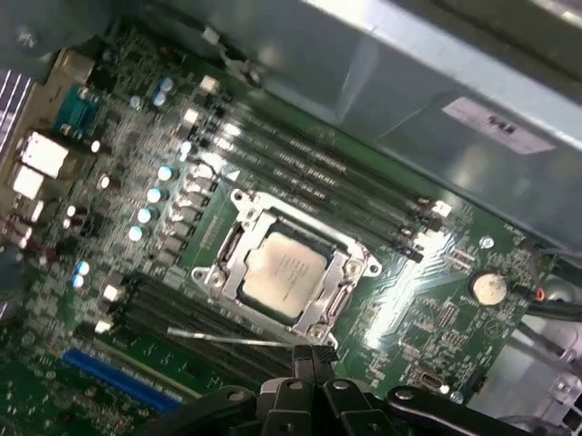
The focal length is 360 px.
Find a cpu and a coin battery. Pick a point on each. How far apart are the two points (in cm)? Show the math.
Cpu: pixel (284, 270), depth ≈ 21.8 cm
Coin battery: pixel (487, 287), depth ≈ 21.6 cm
Difference in the image plane ≈ 12.3 cm
Depth difference = 21.8 - 21.6 = 0.2 cm
Straight-line distance = √(difference in the image plane² + depth difference²) = √(12.3² + 0.2²) = 12.3 cm
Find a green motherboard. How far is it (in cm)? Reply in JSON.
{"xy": [410, 309], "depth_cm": 22.6}
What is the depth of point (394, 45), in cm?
6.9
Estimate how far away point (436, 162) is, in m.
0.178
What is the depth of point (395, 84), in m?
0.116
